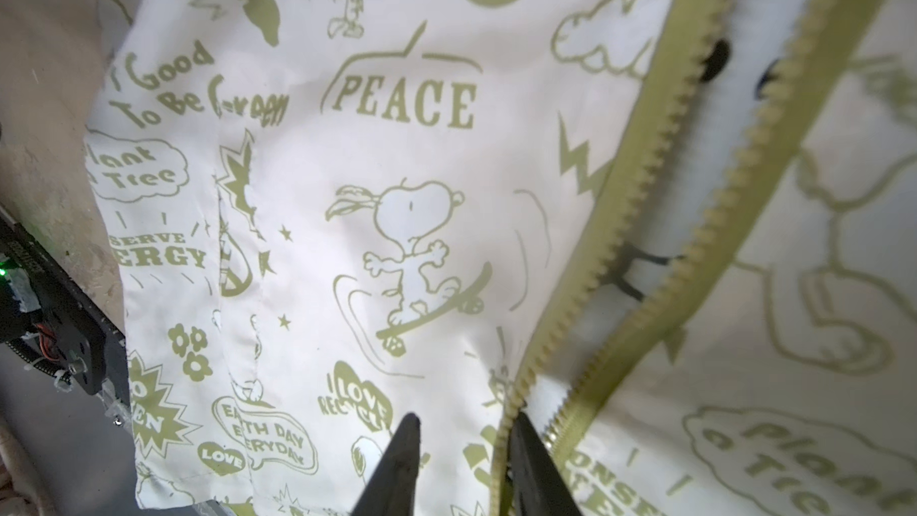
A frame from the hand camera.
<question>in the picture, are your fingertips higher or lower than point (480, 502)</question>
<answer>higher</answer>
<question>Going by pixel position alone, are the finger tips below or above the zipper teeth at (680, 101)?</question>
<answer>below</answer>
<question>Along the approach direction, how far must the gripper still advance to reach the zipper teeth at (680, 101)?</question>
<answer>about 0.015 meters</answer>
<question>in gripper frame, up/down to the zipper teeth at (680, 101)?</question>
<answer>up: 0.080 meters</answer>
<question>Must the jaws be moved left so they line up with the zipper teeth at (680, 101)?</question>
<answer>no</answer>
